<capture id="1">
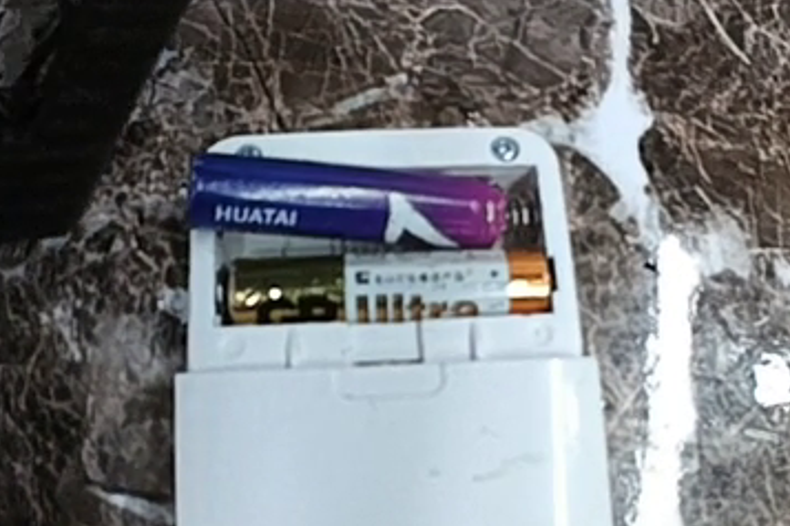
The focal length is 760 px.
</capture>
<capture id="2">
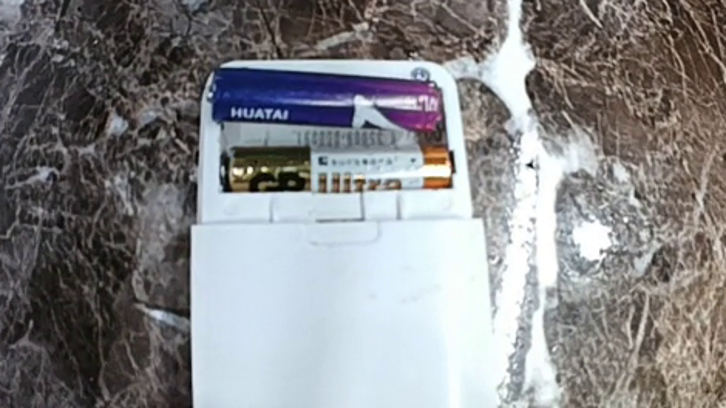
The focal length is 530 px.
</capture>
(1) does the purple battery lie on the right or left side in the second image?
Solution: left
